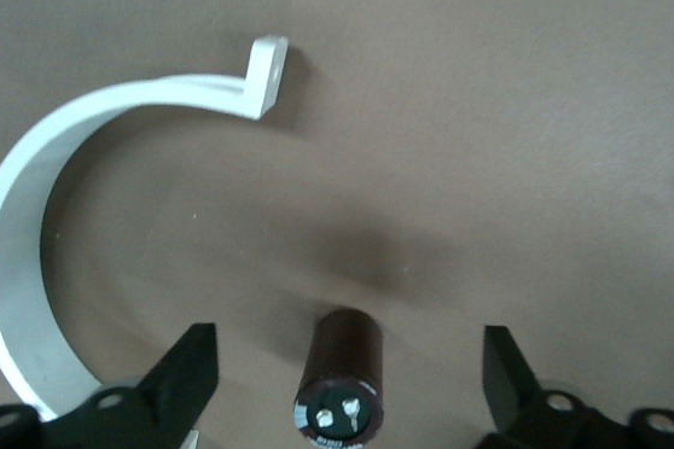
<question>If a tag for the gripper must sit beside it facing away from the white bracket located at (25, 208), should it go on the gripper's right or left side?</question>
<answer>Right.</answer>
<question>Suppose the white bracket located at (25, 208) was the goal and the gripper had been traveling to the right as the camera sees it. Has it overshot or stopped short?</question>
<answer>Overshot.</answer>
